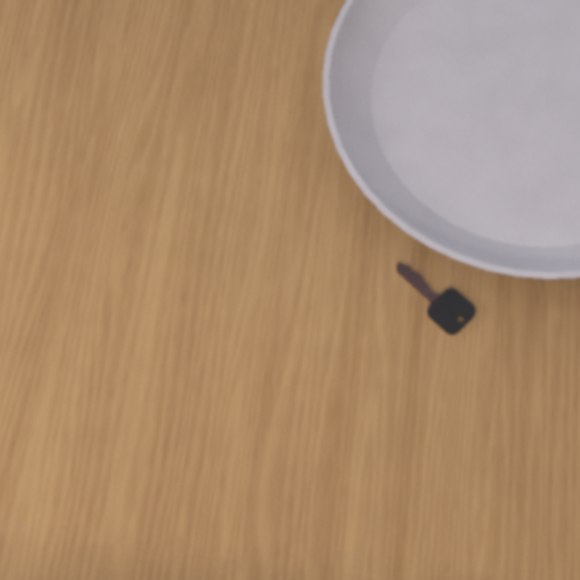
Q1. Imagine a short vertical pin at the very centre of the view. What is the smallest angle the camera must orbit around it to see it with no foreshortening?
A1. 67 deg

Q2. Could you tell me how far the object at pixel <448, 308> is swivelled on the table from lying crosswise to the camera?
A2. 46 deg

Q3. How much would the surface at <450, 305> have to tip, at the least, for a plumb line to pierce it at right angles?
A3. 0 deg

